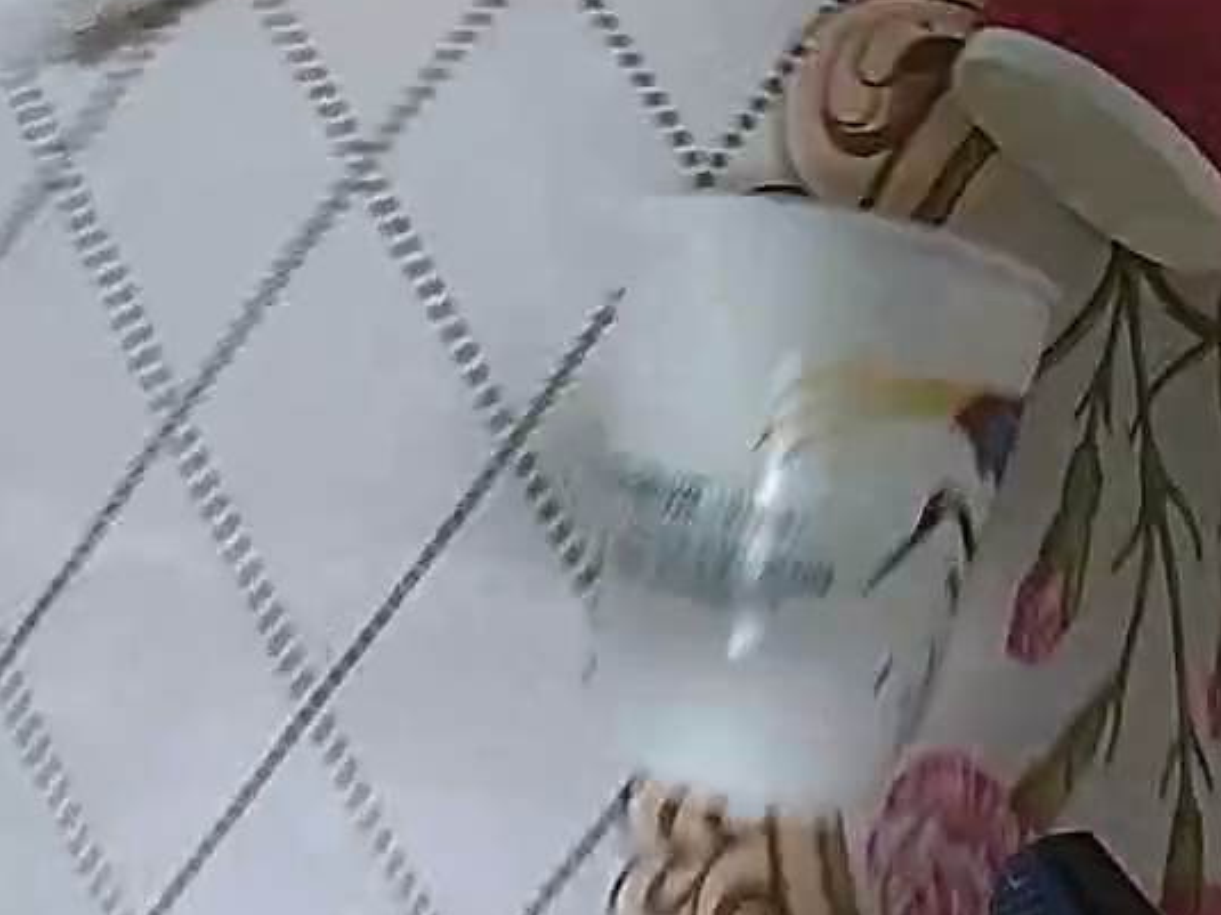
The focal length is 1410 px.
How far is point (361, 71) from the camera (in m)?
0.282
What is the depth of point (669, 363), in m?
0.208
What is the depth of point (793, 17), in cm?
26.8
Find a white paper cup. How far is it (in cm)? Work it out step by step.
Location: (811, 379)
Endpoints: (706, 792), (857, 213)
Size in pixels = sqrt((857 - 706)^2 + (792 - 213)^2) = 598 px
Actual size ≈ 9.2 cm
Depth = focal length * actual size / size in pixels = 1410 * 9.2 / 598 = 21.7 cm
